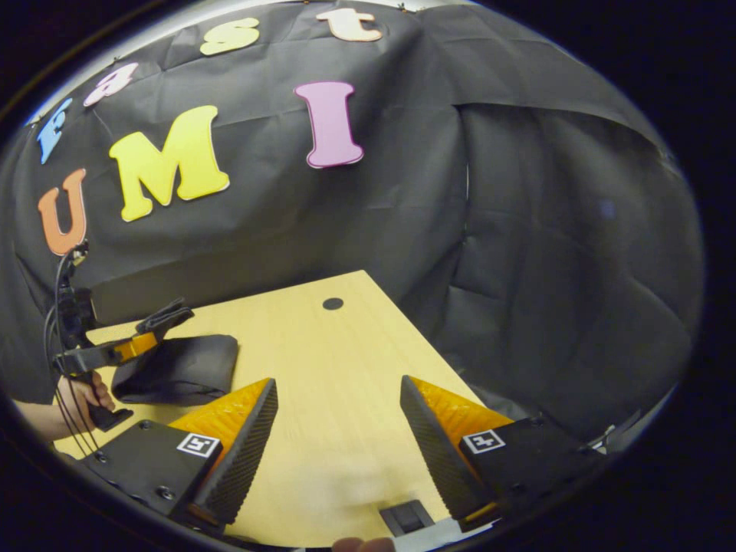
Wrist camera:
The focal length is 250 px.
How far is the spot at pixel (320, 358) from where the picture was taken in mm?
I'd say 472 mm.
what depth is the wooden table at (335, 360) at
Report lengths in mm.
Somewhere near 466 mm.
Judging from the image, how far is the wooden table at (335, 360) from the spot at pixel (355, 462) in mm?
Straight line: 241 mm.
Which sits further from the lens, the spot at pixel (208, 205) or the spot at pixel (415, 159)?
I'd go with the spot at pixel (415, 159).
